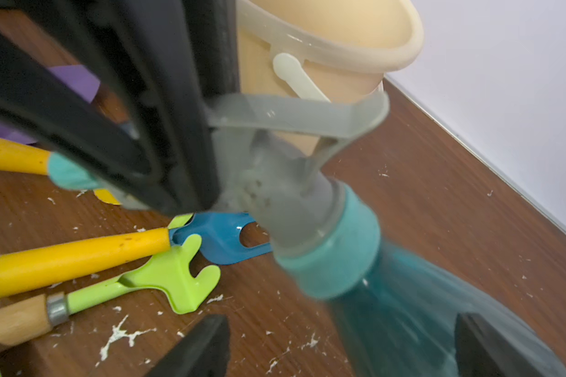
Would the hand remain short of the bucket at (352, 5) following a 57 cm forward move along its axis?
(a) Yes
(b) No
(b)

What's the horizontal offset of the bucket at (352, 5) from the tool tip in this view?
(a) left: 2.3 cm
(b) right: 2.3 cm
(b)

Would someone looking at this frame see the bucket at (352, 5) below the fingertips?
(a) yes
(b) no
(b)

